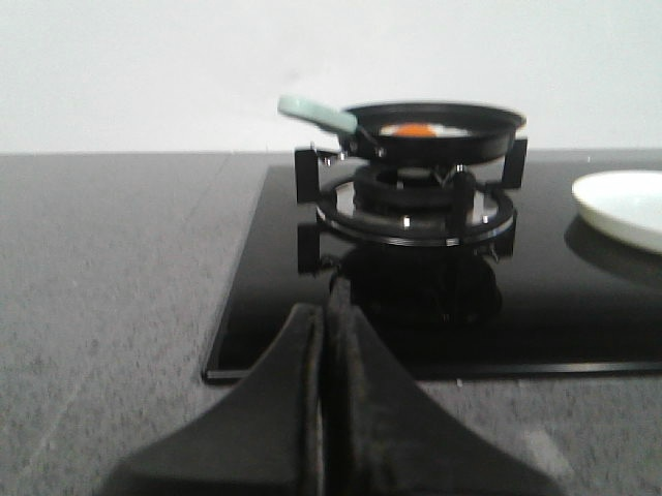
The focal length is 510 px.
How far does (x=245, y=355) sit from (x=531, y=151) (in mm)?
601

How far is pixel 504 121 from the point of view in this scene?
1.477 feet

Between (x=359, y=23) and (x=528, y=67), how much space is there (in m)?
0.239

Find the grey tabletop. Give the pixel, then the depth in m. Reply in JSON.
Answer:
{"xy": [114, 288], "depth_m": 0.340}

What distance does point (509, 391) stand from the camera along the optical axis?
244 millimetres

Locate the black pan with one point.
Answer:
(433, 129)

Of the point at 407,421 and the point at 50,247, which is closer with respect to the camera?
the point at 407,421

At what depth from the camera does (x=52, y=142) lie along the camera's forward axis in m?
0.700

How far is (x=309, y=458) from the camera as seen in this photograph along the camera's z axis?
66 mm

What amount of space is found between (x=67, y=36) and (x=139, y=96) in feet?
0.353

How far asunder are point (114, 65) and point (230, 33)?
0.157 m

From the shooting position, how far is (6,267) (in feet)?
1.223

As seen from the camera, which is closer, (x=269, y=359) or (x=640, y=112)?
(x=269, y=359)

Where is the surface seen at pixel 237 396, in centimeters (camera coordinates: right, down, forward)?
(-1.4, 2.6, 7.8)

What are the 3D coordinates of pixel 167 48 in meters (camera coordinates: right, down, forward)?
(-0.213, -0.229, 0.660)

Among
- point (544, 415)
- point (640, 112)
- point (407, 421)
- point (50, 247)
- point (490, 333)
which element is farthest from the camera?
point (640, 112)

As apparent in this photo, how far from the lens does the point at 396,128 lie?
50.0cm

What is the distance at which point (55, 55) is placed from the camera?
656 millimetres

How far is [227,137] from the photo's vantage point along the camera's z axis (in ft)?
2.337
